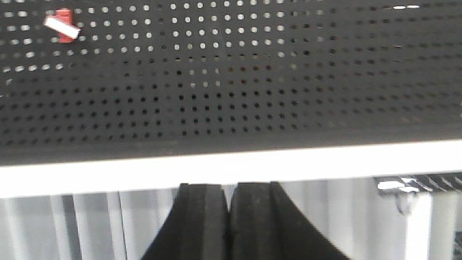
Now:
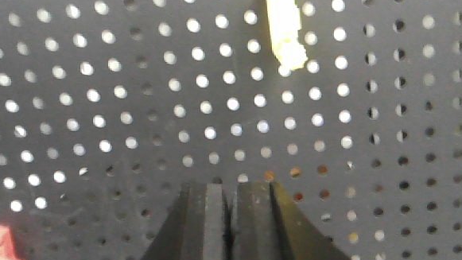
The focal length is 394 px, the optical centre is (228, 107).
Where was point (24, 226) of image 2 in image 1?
[78, 10]
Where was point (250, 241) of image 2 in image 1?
on the gripper
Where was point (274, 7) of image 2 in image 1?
out of view
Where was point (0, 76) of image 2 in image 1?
out of view
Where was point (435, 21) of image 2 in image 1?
out of view
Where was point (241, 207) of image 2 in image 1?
on the gripper
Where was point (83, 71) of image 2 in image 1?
out of view
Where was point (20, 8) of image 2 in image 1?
out of view
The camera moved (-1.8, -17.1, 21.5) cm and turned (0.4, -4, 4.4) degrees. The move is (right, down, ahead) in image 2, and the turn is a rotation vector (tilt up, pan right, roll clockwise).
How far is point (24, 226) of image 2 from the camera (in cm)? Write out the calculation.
Same point in image 1: (78, 10)
Lens distortion: small
Without the rotation = (78, 10) rotated by (-0.4, 4, -4.4) degrees = (102, 26)
Shift in y = 26 - 226 = -200 px
Pixels from centre = 26 - 107 = -81 px
Depth = (focal length * move down - pixels from centre * move ahead) / shift = (394 * (-17.1) - (-81) * 21.5) / (-200) = (-6737.4 - (-1741.5)) / (-200) = -4995.9 / (-200) = 25.0 cm
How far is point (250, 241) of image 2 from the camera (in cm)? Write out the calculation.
Same point in image 1: it moves with the camera, so can't triangulate
Depth by eye ~ 8.6 cm
